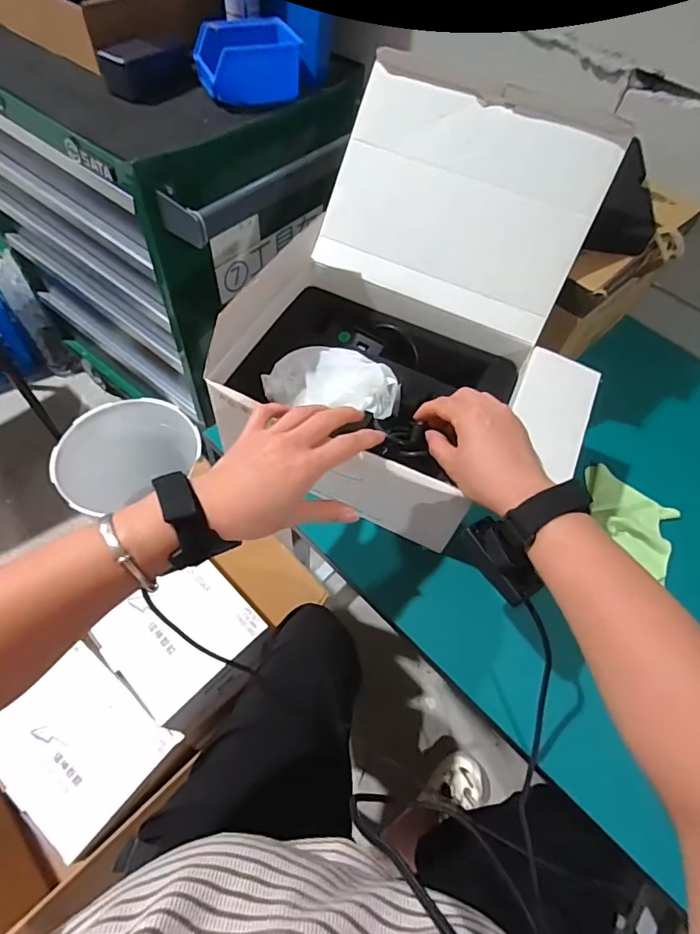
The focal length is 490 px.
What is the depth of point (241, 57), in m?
0.703
